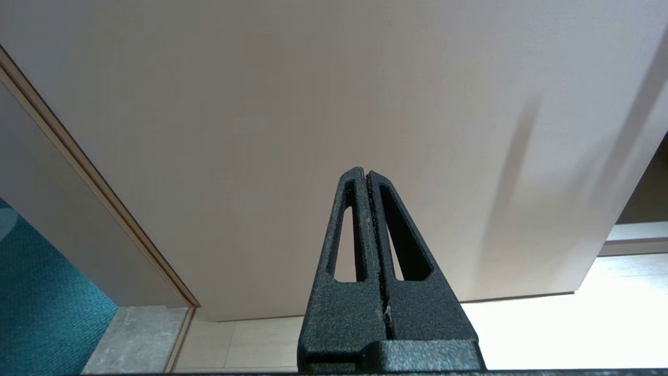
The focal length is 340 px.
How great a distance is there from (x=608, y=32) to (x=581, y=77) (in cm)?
5.9

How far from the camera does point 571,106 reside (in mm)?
501

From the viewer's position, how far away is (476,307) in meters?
0.853

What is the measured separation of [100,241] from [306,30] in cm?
69.7

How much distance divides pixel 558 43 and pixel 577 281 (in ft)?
1.924

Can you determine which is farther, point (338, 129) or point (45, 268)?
point (45, 268)

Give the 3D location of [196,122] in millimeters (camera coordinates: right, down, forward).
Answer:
(-222, -115, 531)

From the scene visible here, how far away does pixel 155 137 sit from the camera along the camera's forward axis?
0.549 m

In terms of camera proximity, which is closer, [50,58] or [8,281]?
[50,58]

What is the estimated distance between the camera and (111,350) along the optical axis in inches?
36.36

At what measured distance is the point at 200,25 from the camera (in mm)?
436

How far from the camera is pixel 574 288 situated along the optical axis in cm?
80.5

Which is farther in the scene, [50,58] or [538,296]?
[538,296]

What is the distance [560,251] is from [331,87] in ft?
1.953

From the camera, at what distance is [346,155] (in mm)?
565

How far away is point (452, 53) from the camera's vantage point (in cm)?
45.3

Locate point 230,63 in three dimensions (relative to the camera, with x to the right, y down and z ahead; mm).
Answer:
(-150, -183, 469)

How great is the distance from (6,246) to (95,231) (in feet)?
3.215

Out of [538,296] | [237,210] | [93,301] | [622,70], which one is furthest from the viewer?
[93,301]

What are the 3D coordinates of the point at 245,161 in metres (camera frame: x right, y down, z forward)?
(-0.158, -0.059, 0.578)

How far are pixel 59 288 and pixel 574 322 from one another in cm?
156.0

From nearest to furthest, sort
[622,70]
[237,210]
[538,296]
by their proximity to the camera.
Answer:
[622,70], [237,210], [538,296]

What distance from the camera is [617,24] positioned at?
1.398 feet
